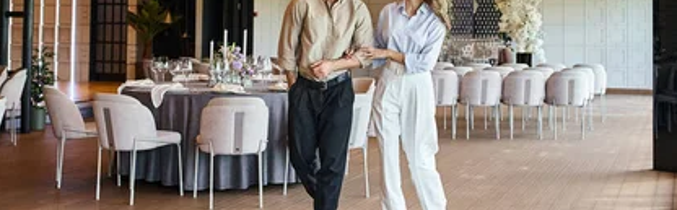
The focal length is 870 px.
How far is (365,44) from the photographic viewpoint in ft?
14.9

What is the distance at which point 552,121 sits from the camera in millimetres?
12559

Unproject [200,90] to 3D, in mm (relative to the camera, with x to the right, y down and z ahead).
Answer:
(-1038, -111, 6565)

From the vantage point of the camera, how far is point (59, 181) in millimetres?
6538

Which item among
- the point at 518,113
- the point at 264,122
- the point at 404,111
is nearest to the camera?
the point at 404,111

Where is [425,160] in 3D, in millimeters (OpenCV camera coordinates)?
(468, 298, 4654)

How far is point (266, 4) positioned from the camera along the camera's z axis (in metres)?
16.9

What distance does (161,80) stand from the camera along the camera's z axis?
24.1 feet

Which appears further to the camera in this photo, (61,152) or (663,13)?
(663,13)

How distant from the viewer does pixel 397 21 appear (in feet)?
14.8

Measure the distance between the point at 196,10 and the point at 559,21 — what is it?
916cm

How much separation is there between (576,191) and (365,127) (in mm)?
1700

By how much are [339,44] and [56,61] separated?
16285mm

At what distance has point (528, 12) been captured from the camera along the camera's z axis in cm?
1448

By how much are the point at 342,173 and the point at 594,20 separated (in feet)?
55.2

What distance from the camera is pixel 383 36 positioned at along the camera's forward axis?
15.0ft

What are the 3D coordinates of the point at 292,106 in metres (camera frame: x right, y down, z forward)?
(-0.24, 0.01, 4.45)

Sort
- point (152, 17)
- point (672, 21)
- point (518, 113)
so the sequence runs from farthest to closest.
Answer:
1. point (152, 17)
2. point (518, 113)
3. point (672, 21)

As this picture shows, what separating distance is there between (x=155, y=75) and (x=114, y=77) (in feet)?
46.6

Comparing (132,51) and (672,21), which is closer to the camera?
(672,21)

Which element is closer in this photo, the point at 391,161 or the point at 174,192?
the point at 391,161

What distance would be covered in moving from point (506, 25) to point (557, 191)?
833cm

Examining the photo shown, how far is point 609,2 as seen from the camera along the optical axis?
20.0m
